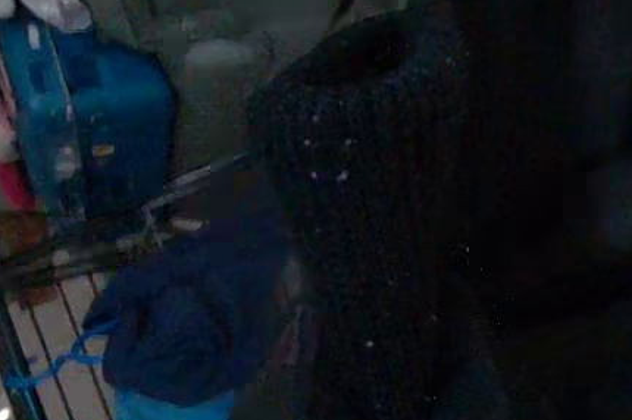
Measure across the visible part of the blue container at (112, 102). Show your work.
Physical span ≈ 27.4 cm
Endpoints: (16, 128), (170, 87)
Apparent span = sqrt((170 - 16)^2 + (128 - 87)^2) = 159 px
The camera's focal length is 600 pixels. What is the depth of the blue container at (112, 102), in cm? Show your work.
Depth = focal length * physical span / apparent span = 600 * 27.4 / 159 = 103.4 cm
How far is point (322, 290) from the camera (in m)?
0.061
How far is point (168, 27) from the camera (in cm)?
102.9
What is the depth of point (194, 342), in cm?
68.2
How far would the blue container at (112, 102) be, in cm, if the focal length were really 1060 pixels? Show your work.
Depth = focal length * physical span / apparent span = 1060 * 27.4 / 159 = 182.7 cm
